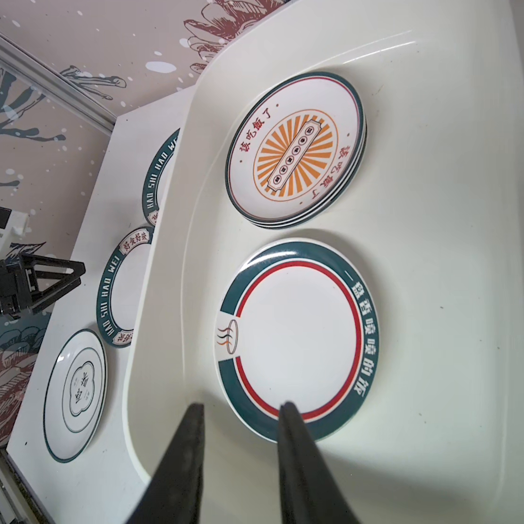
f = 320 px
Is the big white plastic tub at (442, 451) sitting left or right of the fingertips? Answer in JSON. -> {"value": "right"}
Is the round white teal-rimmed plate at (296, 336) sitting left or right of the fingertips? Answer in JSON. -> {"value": "right"}
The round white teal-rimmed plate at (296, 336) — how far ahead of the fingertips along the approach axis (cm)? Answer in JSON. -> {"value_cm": 18.0}
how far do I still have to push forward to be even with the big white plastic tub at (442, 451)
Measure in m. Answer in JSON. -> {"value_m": 0.074}
